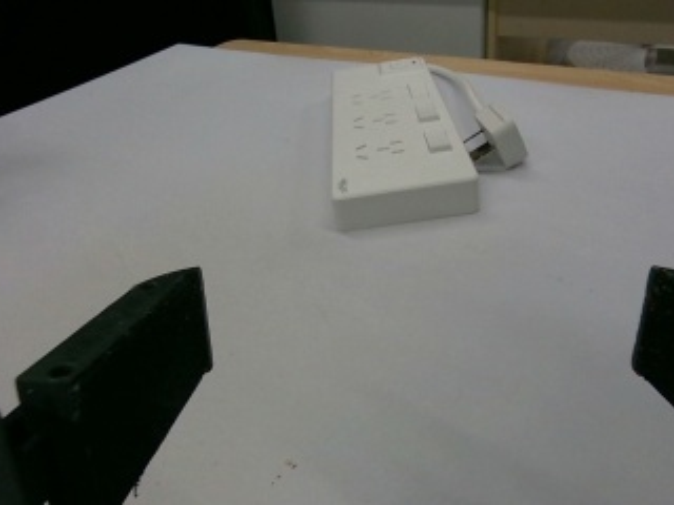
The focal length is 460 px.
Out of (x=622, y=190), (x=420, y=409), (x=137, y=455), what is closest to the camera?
(x=137, y=455)

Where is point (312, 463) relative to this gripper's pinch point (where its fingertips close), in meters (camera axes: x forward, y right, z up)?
(0.060, -0.028, -0.072)

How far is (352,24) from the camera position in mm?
1696

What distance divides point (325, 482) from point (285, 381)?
49mm

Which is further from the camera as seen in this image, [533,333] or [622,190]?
[622,190]

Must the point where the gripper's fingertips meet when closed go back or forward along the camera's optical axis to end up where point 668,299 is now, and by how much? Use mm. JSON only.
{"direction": "back", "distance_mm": 31}

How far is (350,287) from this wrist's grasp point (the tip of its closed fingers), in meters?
0.13

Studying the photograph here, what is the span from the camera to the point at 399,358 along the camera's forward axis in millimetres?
199

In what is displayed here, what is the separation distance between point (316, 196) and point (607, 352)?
0.20m

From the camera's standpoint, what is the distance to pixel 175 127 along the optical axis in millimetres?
450

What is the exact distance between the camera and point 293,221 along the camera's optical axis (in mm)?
294

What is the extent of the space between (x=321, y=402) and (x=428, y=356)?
0.163ft

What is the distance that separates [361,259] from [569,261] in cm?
10.9

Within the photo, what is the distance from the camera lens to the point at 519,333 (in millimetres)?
197

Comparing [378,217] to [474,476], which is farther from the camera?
[378,217]

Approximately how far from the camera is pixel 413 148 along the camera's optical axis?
0.29 m

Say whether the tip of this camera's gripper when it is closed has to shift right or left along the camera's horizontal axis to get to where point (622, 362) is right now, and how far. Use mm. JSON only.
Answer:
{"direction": "right", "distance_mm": 97}

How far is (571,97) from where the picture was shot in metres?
0.36

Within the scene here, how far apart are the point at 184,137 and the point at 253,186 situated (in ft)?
0.43

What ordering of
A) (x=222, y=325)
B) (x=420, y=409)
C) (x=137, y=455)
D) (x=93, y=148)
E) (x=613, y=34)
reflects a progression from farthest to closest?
(x=613, y=34)
(x=93, y=148)
(x=222, y=325)
(x=420, y=409)
(x=137, y=455)

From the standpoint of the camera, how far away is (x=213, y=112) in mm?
463

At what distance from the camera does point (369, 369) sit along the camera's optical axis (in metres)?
0.20

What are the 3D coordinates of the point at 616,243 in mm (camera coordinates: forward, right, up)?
(227, 146, 5)

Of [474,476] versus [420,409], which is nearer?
[474,476]

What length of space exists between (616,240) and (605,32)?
1.35 metres

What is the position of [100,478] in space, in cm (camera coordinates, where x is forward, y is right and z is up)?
(6.6, -3.3, -3.1)

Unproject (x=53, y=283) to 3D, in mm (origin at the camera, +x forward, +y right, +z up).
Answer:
(290, -169, -18)
